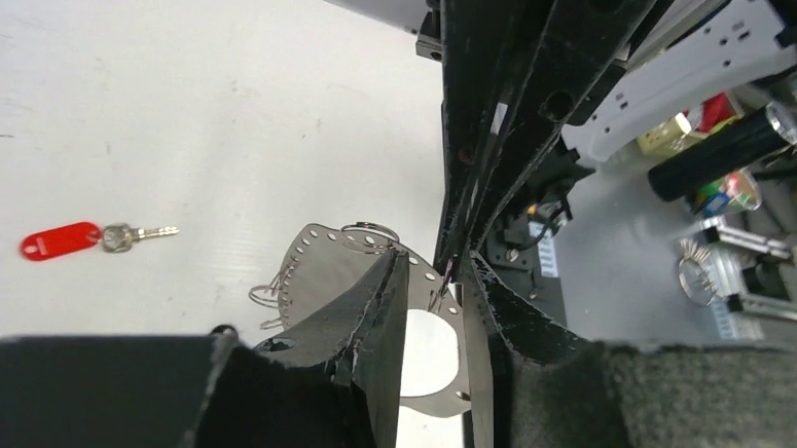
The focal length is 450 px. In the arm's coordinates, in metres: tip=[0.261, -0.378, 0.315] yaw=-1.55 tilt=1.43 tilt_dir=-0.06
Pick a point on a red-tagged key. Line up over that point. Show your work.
Red-tagged key: pixel (65, 239)
Where the gripper would land: (270, 384)
Error right in the picture ≈ -0.172 m
Error up in the picture ≈ 0.090 m
Picture right, in the arm's axes = (cos(yaw), sin(yaw)) = (cos(-1.55), sin(-1.55)) = (0.021, -1.000)
Picture up, in the arm's axes = (-sin(yaw), cos(yaw)) = (1.000, 0.021)
Move = error right × picture right + error up × picture up = -0.172 × (0.021, -1.000) + 0.090 × (1.000, 0.021) = (0.086, 0.174) m
New position = tip + move = (0.261, -0.378) + (0.086, 0.174) = (0.347, -0.204) m
Length of the move = √(0.086² + 0.174²) = 0.194 m
Lined up before the move (within 0.02 m)? 0.194 ≥ 0.02, so no
